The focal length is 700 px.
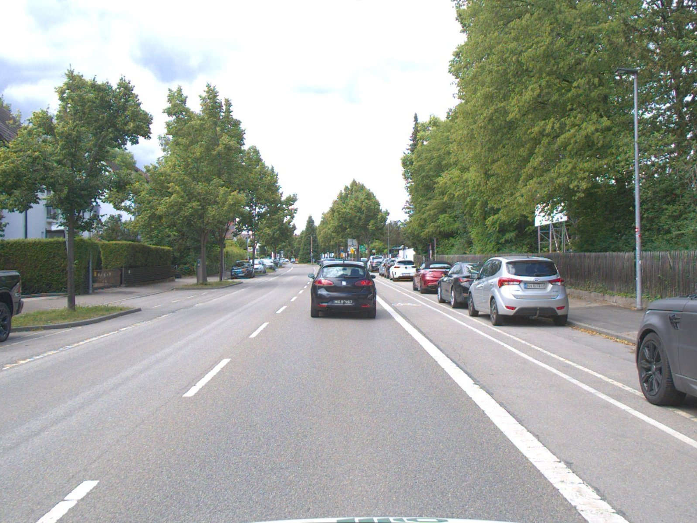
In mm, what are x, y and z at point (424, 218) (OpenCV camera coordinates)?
(6491, -3522, 60384)

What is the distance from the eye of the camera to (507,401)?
773 centimetres

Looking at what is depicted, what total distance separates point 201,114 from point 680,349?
36208mm

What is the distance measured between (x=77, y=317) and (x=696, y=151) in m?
16.7

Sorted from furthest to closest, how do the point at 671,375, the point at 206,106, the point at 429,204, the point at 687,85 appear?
the point at 429,204, the point at 206,106, the point at 687,85, the point at 671,375

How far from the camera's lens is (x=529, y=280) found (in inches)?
647

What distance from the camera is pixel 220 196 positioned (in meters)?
39.3

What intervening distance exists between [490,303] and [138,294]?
2084 centimetres

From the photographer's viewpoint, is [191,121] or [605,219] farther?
[191,121]

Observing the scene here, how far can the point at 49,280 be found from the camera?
3112 cm

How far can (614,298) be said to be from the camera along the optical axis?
68.4 ft

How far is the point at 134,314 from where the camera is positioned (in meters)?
21.9

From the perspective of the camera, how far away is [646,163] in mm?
20371

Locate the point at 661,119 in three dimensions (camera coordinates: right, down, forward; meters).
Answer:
(9.18, -3.97, 20.54)

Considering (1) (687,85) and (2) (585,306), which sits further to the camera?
(2) (585,306)

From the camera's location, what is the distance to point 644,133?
21.1 meters

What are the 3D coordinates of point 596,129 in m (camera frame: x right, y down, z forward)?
(7.14, -3.62, 20.19)

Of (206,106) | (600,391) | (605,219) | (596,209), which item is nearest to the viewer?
(600,391)

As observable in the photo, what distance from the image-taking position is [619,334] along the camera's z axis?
1403 cm

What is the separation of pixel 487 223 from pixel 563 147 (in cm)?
1593

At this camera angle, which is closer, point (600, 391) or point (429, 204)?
point (600, 391)

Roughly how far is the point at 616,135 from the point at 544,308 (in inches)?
263

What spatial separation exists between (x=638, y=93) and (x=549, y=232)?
1688 cm
